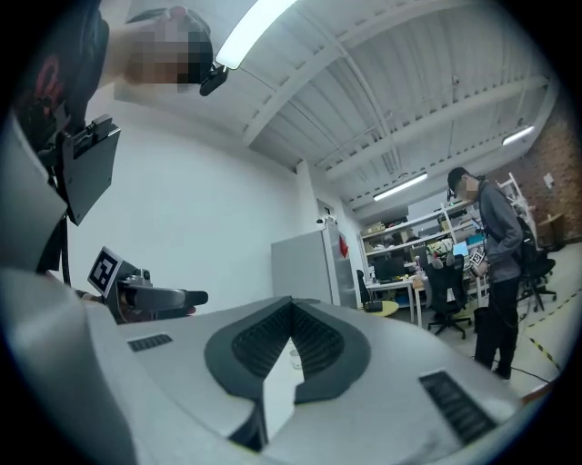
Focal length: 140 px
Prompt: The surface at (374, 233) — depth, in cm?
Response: about 299.8 cm

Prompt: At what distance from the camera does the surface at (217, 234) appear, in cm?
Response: about 102.9 cm

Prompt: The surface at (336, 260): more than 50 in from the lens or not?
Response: no

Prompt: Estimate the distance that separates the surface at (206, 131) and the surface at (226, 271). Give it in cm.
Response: about 152.7 cm

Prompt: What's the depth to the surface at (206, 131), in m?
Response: about 1.210 m

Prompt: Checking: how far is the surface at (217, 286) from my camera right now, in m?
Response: about 0.898 m

